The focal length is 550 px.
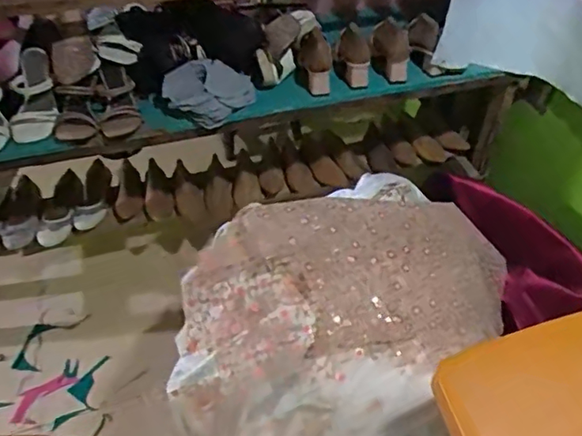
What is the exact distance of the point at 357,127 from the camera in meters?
2.274

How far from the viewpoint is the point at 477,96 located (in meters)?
1.657

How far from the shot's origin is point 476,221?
1.493 m

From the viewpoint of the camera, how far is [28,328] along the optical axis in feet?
5.438

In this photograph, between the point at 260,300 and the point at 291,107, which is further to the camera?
the point at 291,107

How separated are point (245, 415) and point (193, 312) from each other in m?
0.185

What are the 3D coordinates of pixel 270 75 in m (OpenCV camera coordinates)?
(-0.051, -0.352, 1.367)

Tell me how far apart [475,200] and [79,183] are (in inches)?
48.00

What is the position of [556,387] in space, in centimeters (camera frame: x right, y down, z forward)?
(34.7, 22.2, 70.1)

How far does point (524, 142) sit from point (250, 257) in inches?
44.61

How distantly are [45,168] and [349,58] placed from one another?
917 mm

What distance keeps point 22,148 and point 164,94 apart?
1.065ft

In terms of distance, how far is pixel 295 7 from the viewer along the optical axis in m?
1.471

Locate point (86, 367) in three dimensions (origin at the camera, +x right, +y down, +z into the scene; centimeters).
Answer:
(-55.5, 40.9, 154.5)

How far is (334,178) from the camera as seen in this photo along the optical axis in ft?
5.741

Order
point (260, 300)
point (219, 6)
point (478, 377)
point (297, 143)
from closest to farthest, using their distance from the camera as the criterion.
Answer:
1. point (478, 377)
2. point (260, 300)
3. point (219, 6)
4. point (297, 143)

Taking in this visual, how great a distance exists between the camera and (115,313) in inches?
65.54

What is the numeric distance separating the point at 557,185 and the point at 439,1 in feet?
2.229

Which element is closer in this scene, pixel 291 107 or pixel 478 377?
pixel 478 377

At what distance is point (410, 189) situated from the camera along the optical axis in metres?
1.173

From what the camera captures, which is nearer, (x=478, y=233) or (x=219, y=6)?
(x=478, y=233)

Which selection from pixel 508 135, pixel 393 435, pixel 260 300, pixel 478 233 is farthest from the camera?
pixel 508 135

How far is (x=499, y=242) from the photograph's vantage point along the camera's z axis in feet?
4.844
